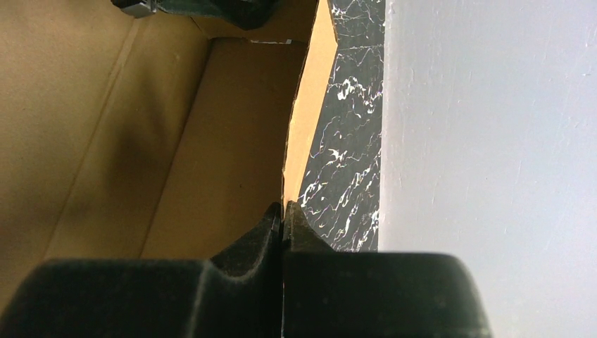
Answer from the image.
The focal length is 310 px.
<question>How far forward of the tool tip is the cardboard at pixel (x=135, y=182), along the tool axis? [m] Just the number.</question>
<answer>0.025</answer>
<question>Is the closest approach of the TCP's axis to the cardboard at pixel (x=135, y=182) within 0.04 metres? Write 1 for yes and 0 for no.</question>
<answer>0</answer>
